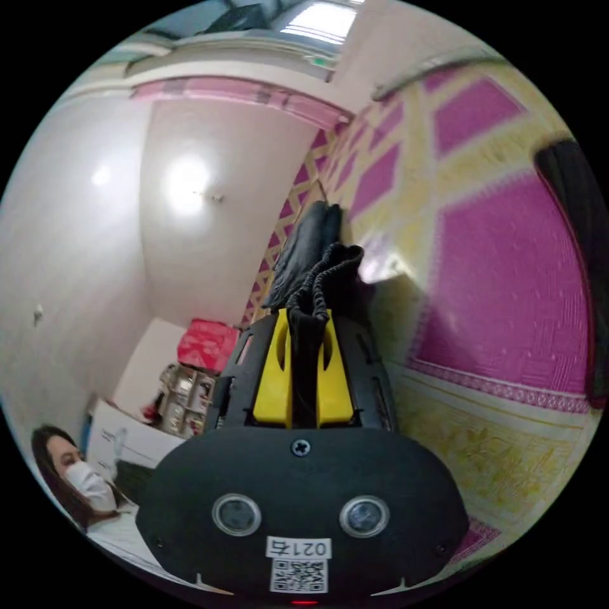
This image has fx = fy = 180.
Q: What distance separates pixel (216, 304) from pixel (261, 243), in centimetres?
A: 157
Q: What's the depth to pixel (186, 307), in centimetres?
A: 313
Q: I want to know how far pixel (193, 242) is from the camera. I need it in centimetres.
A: 213
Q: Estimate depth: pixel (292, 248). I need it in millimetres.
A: 569
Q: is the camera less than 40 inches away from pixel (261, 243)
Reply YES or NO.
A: NO.
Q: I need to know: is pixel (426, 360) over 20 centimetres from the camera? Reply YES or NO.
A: NO.
